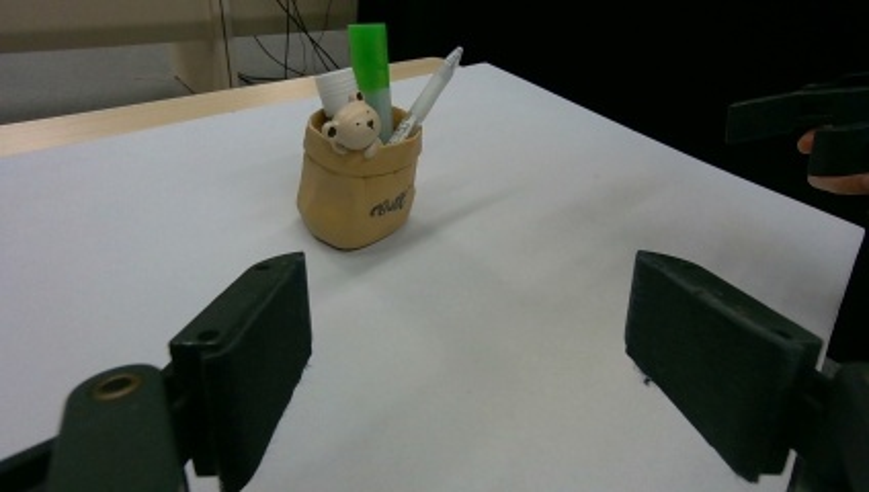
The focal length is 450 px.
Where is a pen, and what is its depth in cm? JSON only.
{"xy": [427, 105], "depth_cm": 30.3}
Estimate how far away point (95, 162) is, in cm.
34.1
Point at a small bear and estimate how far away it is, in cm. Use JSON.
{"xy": [351, 130], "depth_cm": 24.7}
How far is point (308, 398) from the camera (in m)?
0.222
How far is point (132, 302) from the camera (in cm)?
24.8
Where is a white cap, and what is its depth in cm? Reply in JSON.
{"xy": [337, 83], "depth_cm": 27.8}
